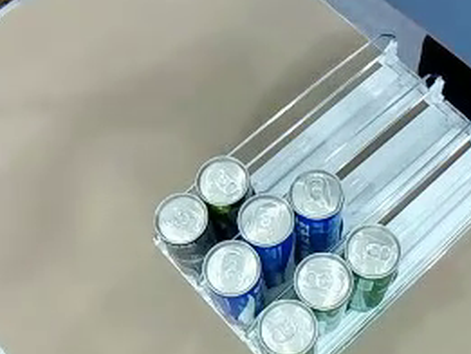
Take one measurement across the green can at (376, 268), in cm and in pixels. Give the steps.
True size ~ 4.2 cm
Edge pixels: (350, 268), (397, 268)
Size in pixels = 397 - 350 = 47 px
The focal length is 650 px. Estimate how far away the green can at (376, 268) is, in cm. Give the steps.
Depth = focal length * true size / size in pixels = 650 * 4.2 / 47 = 58.1 cm
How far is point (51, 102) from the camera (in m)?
0.793
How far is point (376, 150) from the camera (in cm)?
76.3
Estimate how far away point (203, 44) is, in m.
0.818
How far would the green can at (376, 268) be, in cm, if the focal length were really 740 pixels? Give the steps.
Depth = focal length * true size / size in pixels = 740 * 4.2 / 47 = 66.1 cm
